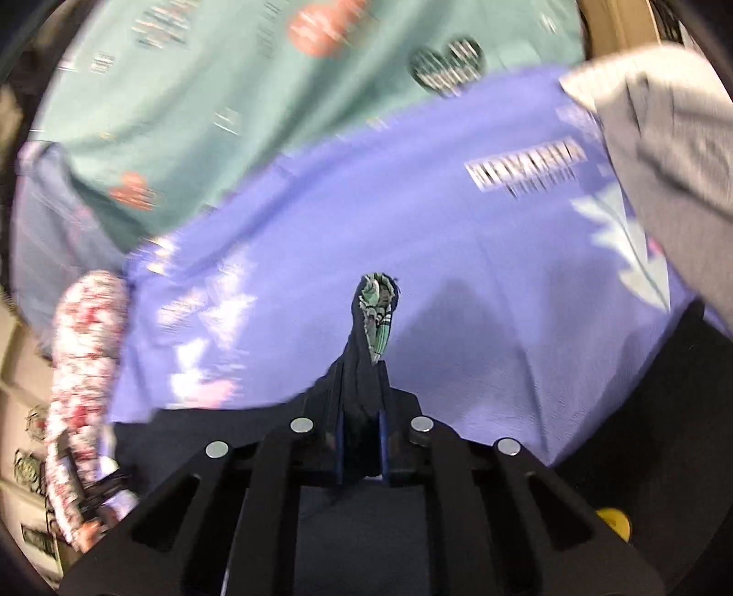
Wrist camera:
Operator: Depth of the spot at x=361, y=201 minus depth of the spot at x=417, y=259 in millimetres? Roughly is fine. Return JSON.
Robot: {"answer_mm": 69}
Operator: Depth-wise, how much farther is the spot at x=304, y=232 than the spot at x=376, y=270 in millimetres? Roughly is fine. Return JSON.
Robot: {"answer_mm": 77}
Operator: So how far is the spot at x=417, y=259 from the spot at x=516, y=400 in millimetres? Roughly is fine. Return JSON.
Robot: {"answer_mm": 172}
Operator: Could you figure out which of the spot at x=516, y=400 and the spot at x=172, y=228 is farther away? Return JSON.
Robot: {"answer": "spot at x=172, y=228"}
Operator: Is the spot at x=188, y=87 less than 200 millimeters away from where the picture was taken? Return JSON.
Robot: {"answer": false}
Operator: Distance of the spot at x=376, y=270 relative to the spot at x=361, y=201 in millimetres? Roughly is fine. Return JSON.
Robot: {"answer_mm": 113}
